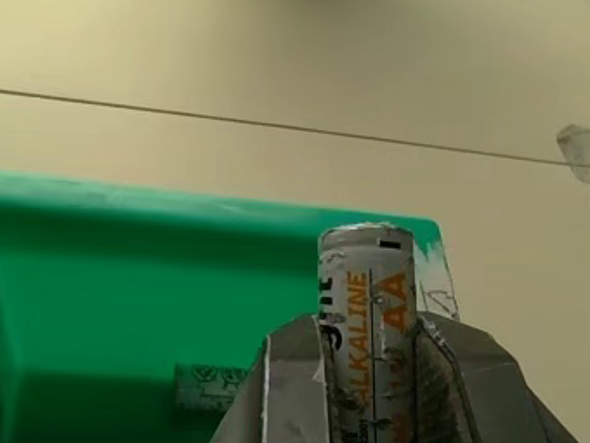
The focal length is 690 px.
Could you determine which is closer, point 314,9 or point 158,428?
point 158,428

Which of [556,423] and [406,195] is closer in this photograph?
[556,423]

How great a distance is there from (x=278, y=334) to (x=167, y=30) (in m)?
0.282

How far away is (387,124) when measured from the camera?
335mm

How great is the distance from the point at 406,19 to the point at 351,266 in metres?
0.330

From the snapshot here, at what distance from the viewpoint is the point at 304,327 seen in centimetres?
8.9

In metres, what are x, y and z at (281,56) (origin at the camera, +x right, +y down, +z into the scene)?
(-0.007, -0.081, 0.350)

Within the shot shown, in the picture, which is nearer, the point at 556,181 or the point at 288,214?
the point at 288,214

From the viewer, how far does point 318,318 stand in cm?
9.4

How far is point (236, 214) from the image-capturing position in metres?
0.165

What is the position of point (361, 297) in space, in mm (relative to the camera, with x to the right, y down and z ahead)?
(9, 10, 94)

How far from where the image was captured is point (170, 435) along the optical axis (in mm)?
197

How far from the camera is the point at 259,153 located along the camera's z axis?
0.301 meters

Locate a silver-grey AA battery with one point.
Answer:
(368,398)

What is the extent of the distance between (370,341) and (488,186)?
250 mm

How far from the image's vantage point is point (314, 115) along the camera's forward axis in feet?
1.073

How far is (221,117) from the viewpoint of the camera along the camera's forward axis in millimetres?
310

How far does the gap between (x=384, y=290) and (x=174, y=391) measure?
0.127 metres
